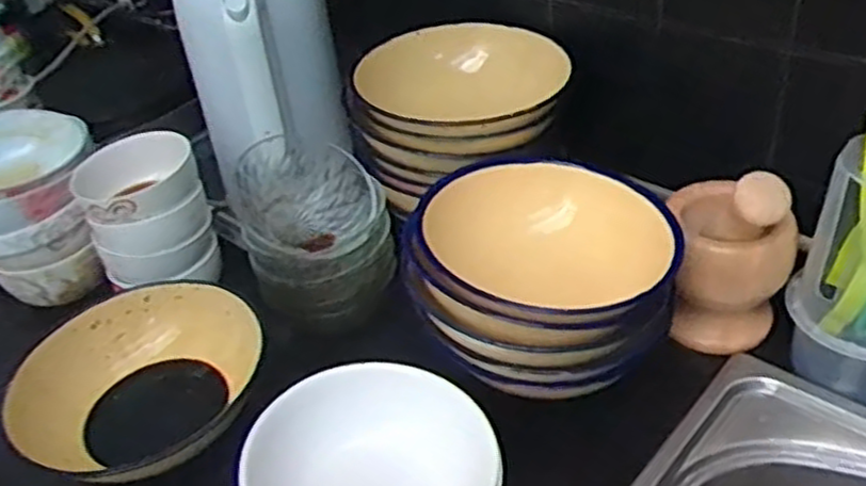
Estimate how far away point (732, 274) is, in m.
0.59
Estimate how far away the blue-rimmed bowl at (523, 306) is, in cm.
60.1
